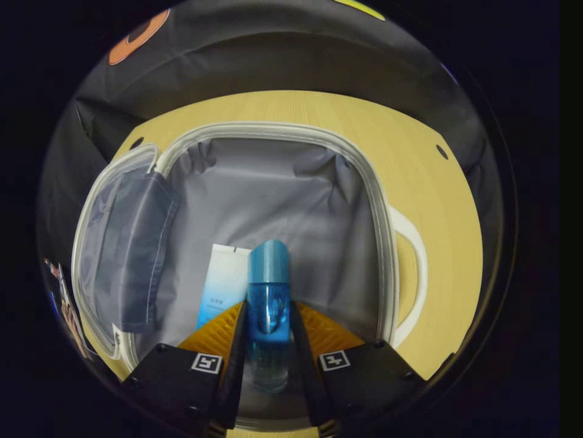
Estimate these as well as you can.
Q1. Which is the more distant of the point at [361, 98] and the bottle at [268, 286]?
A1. That would be the point at [361, 98].

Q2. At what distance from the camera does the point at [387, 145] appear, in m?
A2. Close to 0.340 m.

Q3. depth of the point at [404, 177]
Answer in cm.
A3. 30.4 cm from the camera.

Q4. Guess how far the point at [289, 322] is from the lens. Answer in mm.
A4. About 126 mm from the camera.

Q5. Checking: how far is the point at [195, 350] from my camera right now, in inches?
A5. Its depth is about 2.8 in.

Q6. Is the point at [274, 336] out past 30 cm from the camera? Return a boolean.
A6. false

